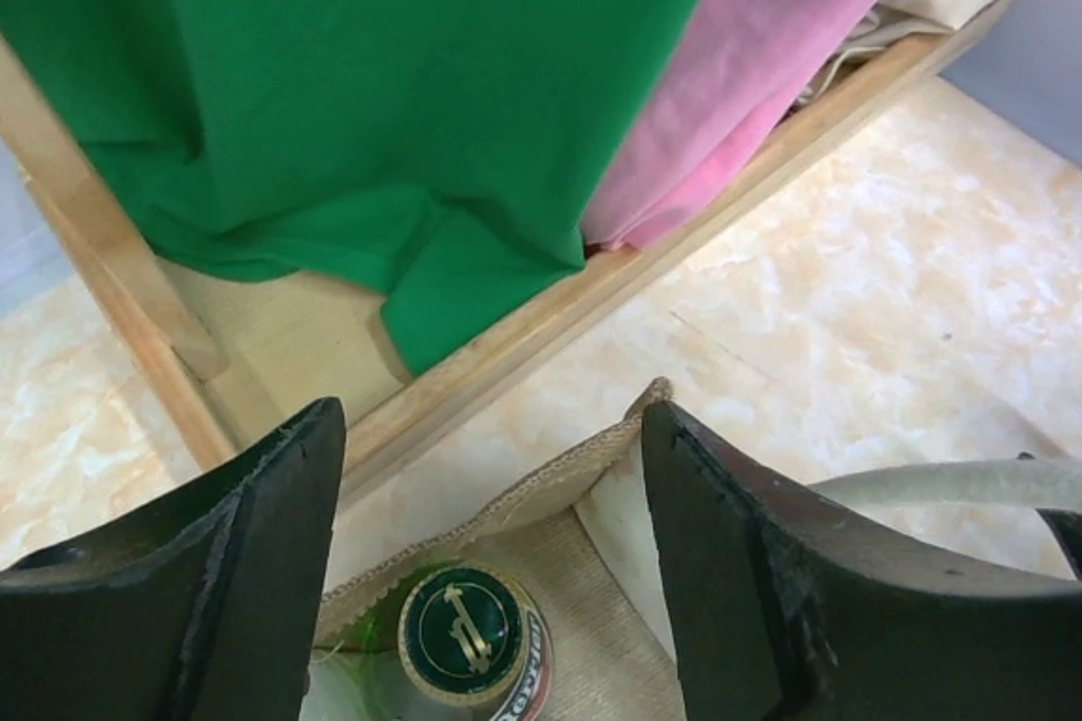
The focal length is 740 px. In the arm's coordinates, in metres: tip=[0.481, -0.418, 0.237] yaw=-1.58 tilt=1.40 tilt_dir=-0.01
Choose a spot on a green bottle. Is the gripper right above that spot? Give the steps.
Green bottle: pixel (456, 671)
Going straight down, the gripper lands at: (493, 501)
Offset right in the picture ≈ -0.008 m
Offset up in the picture ≈ -0.045 m
Picture right, in the arm's axes = (cos(yaw), sin(yaw)) = (cos(-1.58), sin(-1.58)) = (-0.009, -1.000)
Picture up, in the arm's axes = (-sin(yaw), cos(yaw)) = (1.000, -0.009)
Move = offset right * picture right + offset up * picture up = -0.008 * (-0.009, -1.000) + (-0.045) * (1.000, -0.009) = (-0.045, 0.008) m
Target = tip + move = (0.481, -0.418) + (-0.045, 0.008) = (0.436, -0.410) m
Distance to move = sqrt((-0.045)^2 + 0.008^2) = 0.046 m
Lined up (within 0.02 m)? 0.046 >= 0.02, so no
